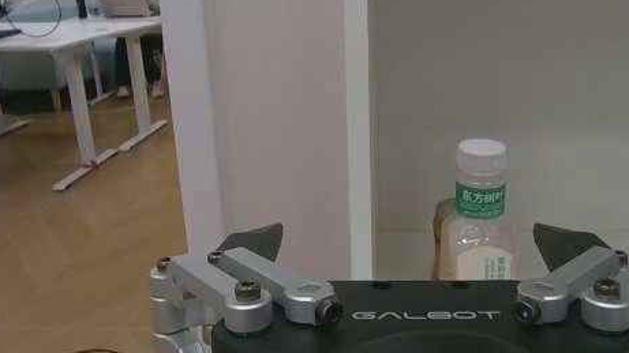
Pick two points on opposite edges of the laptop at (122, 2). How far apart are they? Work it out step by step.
Real size ≈ 34.4 cm
Edges: (100, 2), (146, 2)
Size in the image = 146 - 100 = 46 px
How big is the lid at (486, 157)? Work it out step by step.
Real size ≈ 3.8 cm
Edges: (457, 157), (505, 157)
Size in the image = 505 - 457 = 48 px
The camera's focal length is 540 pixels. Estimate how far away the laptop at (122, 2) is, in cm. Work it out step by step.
Depth = focal length * real size / size in the image = 540 * 34.4 / 46 = 403.8 cm
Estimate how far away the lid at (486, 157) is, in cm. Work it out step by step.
Depth = focal length * real size / size in the image = 540 * 3.8 / 48 = 42.8 cm
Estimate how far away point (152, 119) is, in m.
3.67
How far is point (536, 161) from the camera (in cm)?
69.5
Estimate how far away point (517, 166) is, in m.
0.70
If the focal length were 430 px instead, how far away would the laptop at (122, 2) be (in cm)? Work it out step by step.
Depth = focal length * real size / size in the image = 430 * 34.4 / 46 = 321.6 cm
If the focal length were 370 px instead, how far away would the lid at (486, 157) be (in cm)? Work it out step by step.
Depth = focal length * real size / size in the image = 370 * 3.8 / 48 = 29.3 cm
